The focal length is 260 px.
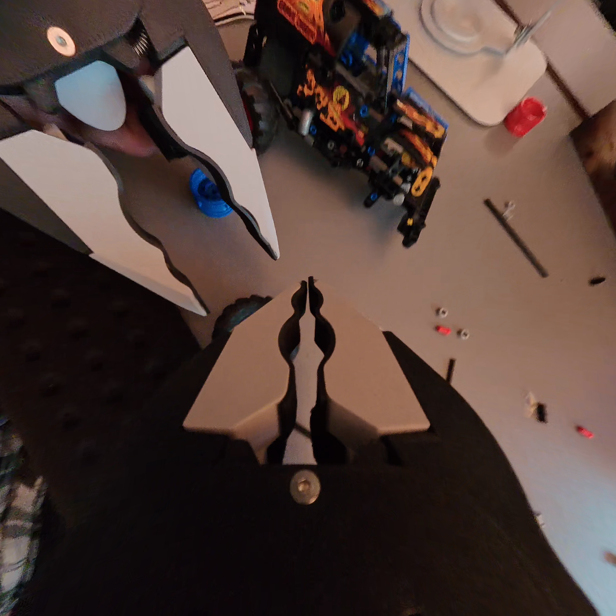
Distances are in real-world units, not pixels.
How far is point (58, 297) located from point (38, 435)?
7.5 cm

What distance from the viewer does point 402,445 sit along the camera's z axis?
6.0 cm

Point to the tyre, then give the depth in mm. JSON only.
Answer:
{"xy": [240, 308], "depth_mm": 174}

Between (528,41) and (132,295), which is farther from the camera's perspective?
(528,41)

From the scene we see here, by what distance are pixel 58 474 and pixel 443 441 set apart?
18.7cm

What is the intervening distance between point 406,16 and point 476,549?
43.2cm

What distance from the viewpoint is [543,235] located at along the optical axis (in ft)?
0.86

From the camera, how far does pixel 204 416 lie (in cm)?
6.6

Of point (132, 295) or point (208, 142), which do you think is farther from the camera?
point (132, 295)

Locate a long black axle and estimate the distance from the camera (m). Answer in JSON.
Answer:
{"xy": [515, 238], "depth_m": 0.251}

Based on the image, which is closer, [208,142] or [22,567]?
[208,142]

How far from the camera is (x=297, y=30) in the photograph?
14.5 centimetres

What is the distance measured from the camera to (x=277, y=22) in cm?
14.7

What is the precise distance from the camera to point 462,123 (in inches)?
10.63

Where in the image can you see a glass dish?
(466, 30)

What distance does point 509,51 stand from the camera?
294 mm

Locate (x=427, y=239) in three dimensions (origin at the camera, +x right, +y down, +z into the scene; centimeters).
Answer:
(10.8, -6.2, 23.4)

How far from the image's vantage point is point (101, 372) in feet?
0.48

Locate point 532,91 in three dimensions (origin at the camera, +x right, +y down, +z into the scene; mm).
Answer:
(263, -253, 303)

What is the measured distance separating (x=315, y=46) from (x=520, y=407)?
0.985 feet
